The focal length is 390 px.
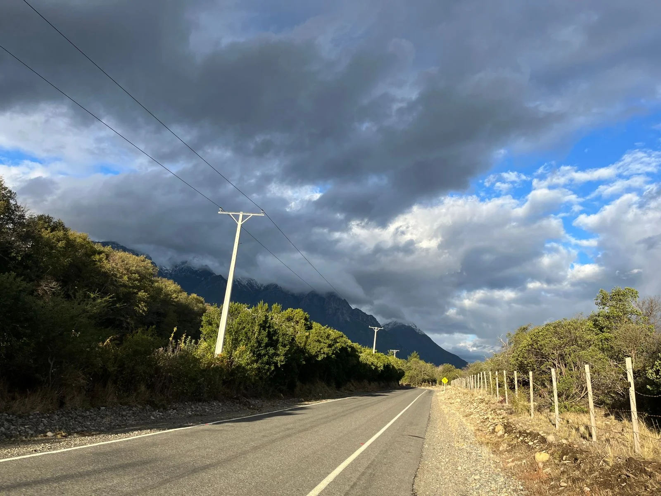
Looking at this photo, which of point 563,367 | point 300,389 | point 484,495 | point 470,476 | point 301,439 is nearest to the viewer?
point 484,495

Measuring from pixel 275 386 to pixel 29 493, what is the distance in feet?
73.3

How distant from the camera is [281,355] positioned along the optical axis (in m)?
24.9

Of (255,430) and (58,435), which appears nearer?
(58,435)

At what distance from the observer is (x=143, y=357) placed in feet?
48.2

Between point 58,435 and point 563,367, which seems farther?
point 563,367

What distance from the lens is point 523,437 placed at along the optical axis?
11.9 m

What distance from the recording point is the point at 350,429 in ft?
44.8

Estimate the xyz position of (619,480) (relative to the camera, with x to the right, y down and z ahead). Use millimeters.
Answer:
(5043, 4057, 6762)

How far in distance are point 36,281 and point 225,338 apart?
629 inches

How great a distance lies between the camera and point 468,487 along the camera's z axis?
728 cm

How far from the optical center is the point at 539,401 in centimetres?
2053

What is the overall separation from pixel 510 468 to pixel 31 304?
43.0ft

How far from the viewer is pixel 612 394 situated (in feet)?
51.5

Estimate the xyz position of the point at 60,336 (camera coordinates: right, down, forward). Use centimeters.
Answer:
(-795, 260, 1145)

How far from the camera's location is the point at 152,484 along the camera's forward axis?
5551 mm

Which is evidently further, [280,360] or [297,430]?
[280,360]

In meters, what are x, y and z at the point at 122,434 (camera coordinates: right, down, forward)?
(-5.03, 4.52, 9.40)

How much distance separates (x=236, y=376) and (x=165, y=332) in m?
33.2

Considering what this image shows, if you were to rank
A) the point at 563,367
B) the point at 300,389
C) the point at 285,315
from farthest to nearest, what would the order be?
the point at 285,315 > the point at 300,389 > the point at 563,367

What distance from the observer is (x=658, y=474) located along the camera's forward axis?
6590 millimetres

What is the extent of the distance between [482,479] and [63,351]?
1162cm

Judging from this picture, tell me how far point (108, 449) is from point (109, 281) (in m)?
37.4
